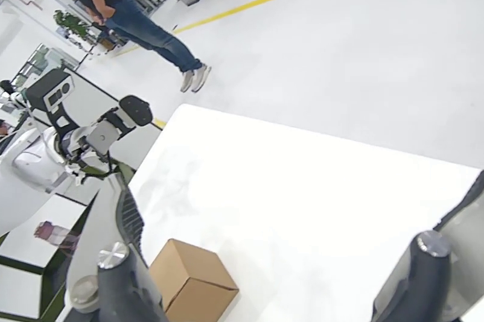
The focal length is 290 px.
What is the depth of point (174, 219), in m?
0.54
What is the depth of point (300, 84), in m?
1.64
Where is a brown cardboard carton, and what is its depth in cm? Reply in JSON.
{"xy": [191, 278], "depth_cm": 32.9}
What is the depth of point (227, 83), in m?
2.22
